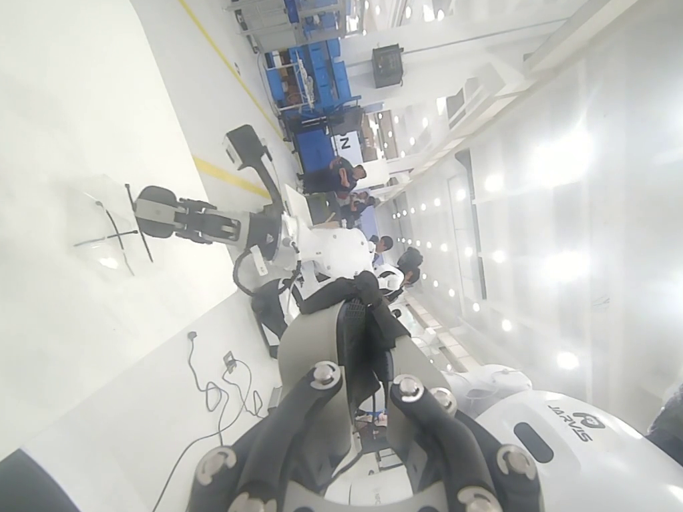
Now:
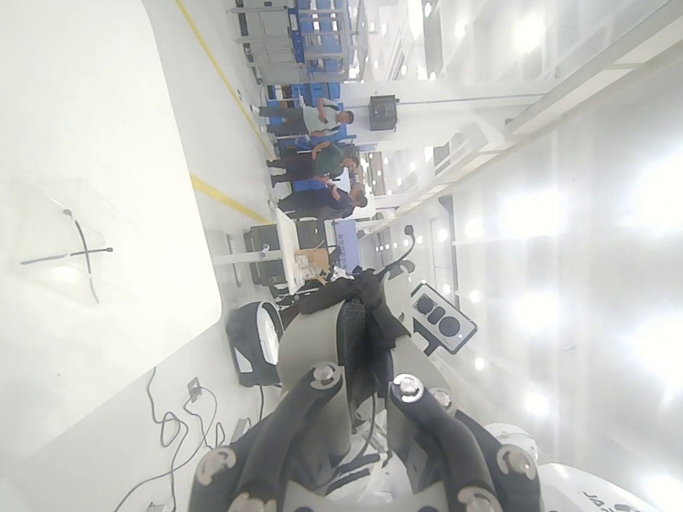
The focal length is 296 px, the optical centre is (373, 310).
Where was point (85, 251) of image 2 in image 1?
[117, 234]
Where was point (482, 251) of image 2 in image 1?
[504, 207]
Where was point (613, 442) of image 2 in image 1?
[648, 393]
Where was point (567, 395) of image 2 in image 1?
[598, 349]
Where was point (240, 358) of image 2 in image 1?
[267, 333]
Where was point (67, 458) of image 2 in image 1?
[133, 420]
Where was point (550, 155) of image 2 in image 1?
[576, 90]
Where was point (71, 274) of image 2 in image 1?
[109, 253]
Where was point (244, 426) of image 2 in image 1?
[280, 394]
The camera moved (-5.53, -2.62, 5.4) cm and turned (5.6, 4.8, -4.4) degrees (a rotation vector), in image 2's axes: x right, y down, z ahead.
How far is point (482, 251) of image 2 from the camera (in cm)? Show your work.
Same point in image 1: (504, 207)
Lens distortion: small
Corrected for the turn = (504, 207) rotated by (-5.6, -4.8, 4.4) degrees = (478, 250)
Parallax in x = 478 − 482 = -4 px, too small to triangulate
Estimated depth ≈ 568.0 cm
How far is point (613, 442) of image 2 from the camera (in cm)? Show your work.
Same point in image 1: (648, 393)
Lens distortion: small
Corrected for the turn = (648, 393) rotated by (-5.6, -4.8, 4.4) degrees = (606, 438)
Parallax in x = 606 − 613 = -7 px, too small to triangulate
Estimated depth ≈ 382.1 cm
